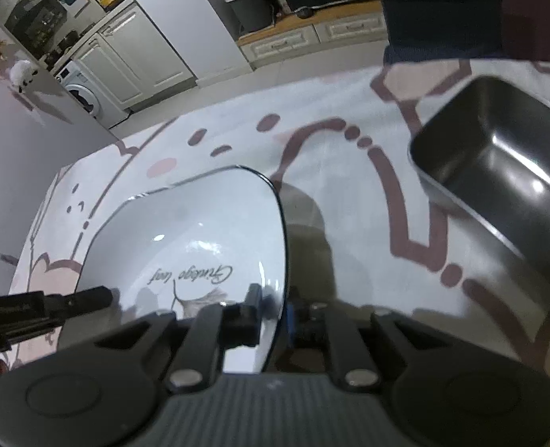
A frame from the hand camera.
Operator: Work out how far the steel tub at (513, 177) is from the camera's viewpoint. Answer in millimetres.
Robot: ~170 millimetres
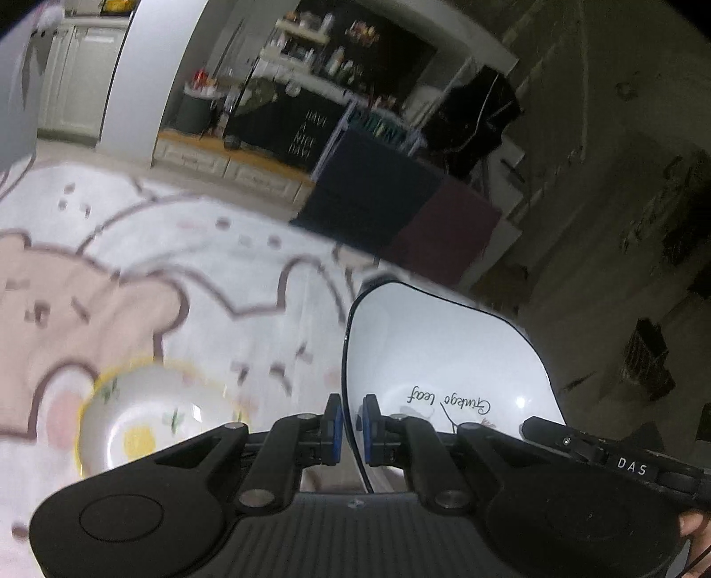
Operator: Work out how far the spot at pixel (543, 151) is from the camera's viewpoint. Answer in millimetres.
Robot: ~1784 millimetres
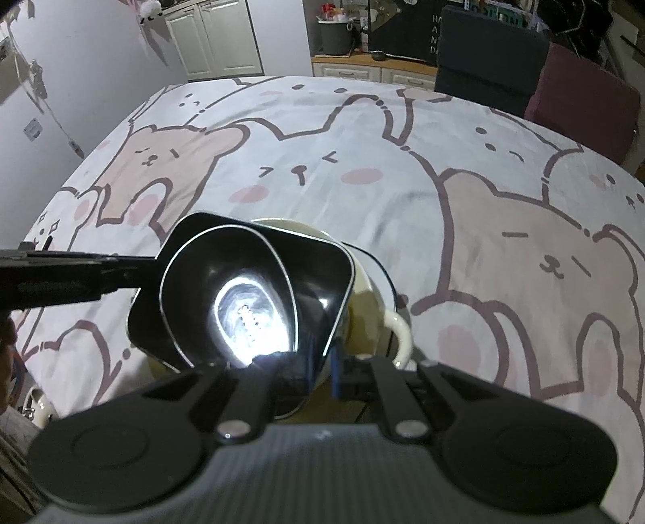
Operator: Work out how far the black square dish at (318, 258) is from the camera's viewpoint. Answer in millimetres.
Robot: ~166 millimetres
